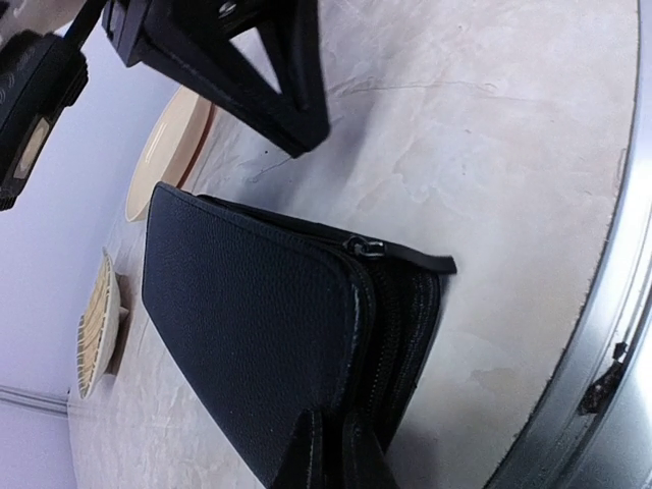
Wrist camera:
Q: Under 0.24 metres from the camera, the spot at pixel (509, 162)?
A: Yes.
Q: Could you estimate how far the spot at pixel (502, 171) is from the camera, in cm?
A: That's 11.3 centimetres.
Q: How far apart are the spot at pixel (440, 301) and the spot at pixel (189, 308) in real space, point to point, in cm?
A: roughly 10.8 centimetres
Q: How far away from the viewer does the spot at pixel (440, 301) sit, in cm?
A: 11.6 centimetres, roughly.
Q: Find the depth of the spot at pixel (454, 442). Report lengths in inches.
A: Maybe 3.7 inches.
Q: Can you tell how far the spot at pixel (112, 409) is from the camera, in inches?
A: It's about 13.3 inches away.
